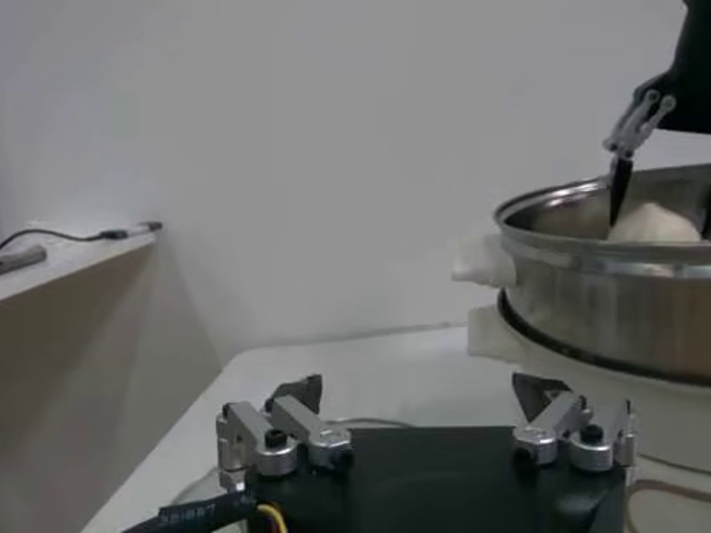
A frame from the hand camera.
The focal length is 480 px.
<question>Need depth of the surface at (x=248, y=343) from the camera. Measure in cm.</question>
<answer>Roughly 77.3 cm</answer>
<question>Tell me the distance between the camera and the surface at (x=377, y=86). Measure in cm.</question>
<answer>Roughly 64.0 cm</answer>
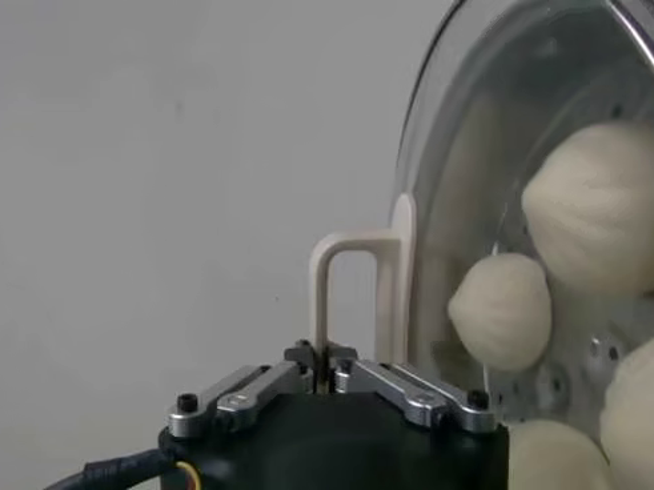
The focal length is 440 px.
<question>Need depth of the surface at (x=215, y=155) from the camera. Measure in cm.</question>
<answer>Roughly 51.5 cm</answer>
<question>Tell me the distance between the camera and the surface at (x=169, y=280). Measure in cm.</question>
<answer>Roughly 52.8 cm</answer>
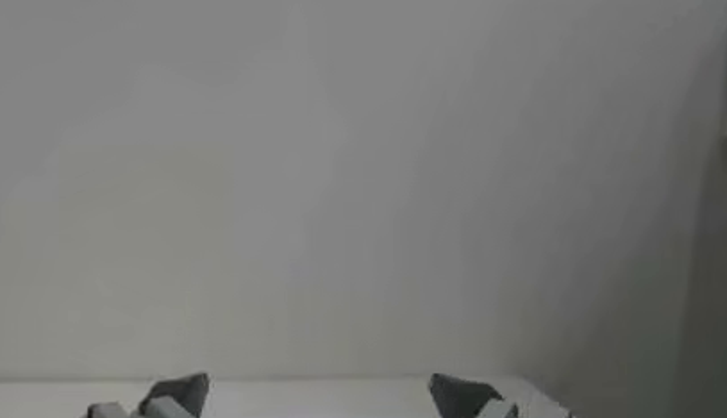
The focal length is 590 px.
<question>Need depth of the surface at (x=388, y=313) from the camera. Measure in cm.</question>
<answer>Roughly 65.4 cm</answer>
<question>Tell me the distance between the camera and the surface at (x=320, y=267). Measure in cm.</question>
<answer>Roughly 63.7 cm</answer>
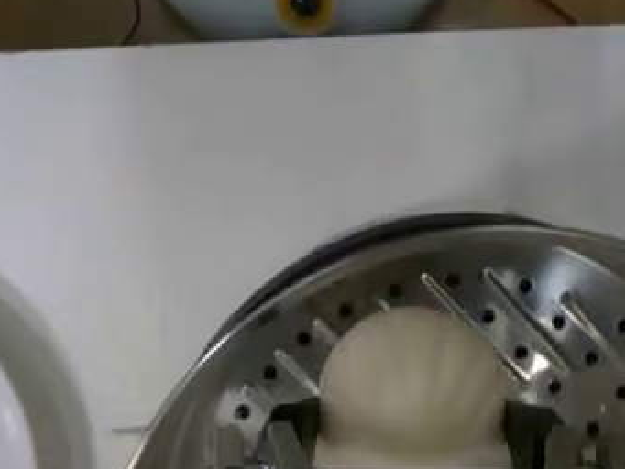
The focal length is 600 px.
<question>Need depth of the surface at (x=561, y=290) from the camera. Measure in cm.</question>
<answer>Roughly 27.6 cm</answer>
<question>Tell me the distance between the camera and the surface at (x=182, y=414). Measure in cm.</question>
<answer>Roughly 23.4 cm</answer>
